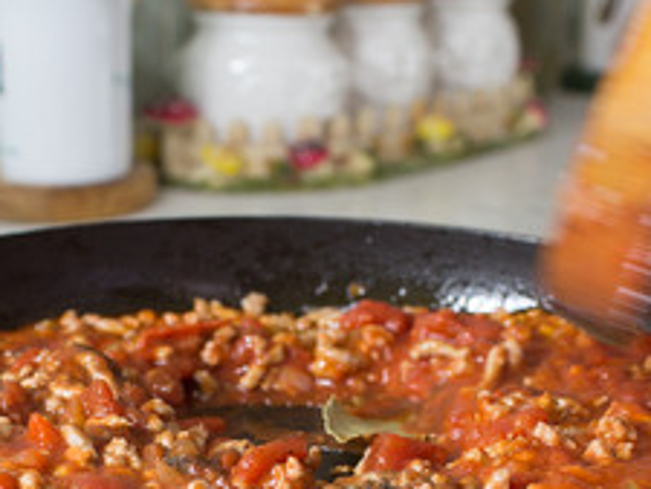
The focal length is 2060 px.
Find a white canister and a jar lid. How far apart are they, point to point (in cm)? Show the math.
White canister: pixel (264, 59), depth ≈ 133.9 cm
Jar lid: pixel (264, 1), depth ≈ 132.3 cm
Gap across the image ≈ 3.4 cm
Depth gap = 133.9 - 132.3 = 1.6 cm
Total distance = √(gap across the image² + depth gap²) = √(3.4² + 1.6²) = 3.8 cm
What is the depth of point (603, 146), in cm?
92.0
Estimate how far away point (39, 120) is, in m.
1.248
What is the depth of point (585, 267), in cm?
94.0
